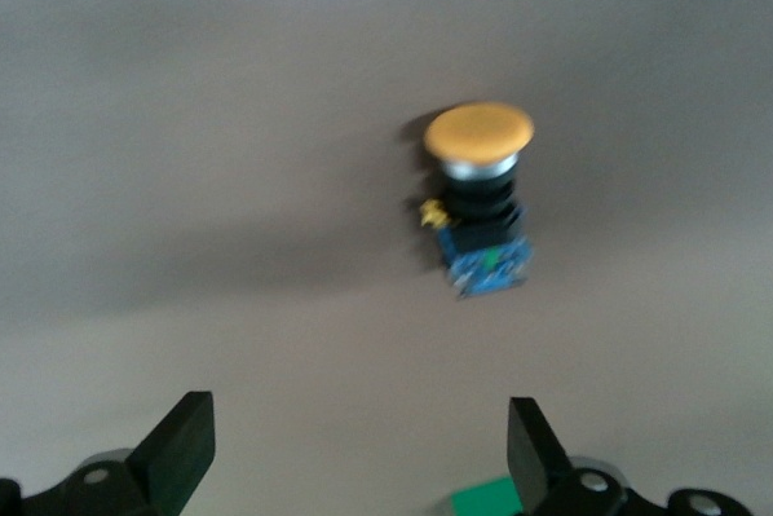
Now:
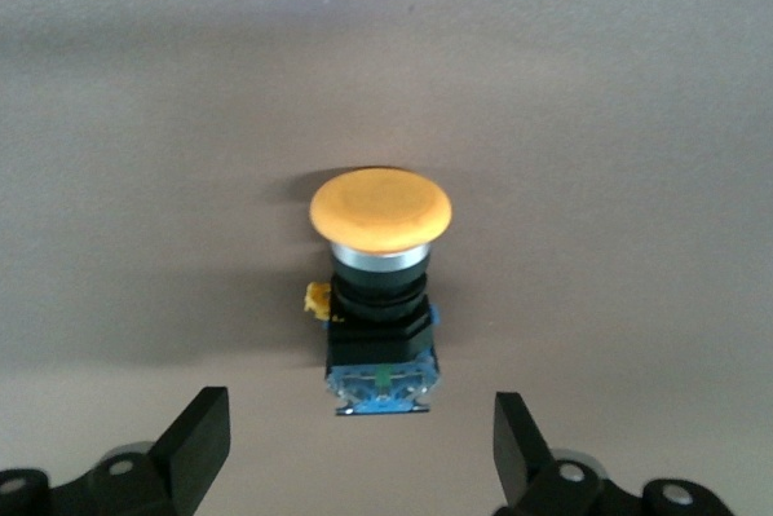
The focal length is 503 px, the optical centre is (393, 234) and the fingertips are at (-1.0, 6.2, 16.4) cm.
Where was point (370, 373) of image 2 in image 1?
[480, 261]
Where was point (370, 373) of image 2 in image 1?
[480, 261]
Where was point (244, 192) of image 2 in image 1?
[368, 141]
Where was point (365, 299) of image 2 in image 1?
[473, 203]
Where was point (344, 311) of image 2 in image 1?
[459, 215]
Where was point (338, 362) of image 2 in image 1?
[455, 257]
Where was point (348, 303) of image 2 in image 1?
[460, 209]
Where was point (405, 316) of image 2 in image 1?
[503, 211]
